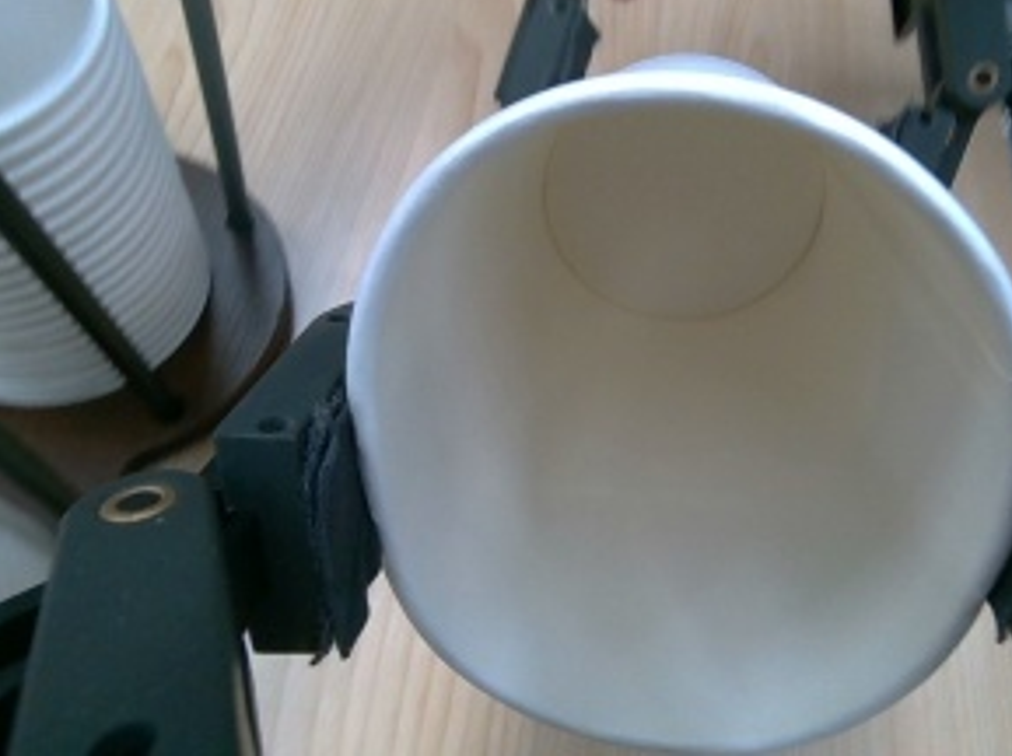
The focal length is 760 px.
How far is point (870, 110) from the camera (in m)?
0.343
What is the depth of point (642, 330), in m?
0.145
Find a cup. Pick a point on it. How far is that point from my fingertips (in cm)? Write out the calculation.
Where the fingertips would meet: at (635, 386), depth ≈ 11.4 cm
Cup: at (698, 379), depth ≈ 13.5 cm
Ahead = object depth - fingertip depth = 13.5 - 11.4 = 2.1 cm
Right of the fingertips ≈ 1.3 cm
Down from the fingertips ≈ 0.0 cm
Total distance = √(ahead² + right² + down²) = √(2.1² + 1.3² + 0.0²) = 2.5 cm
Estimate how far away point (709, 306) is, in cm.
14.4
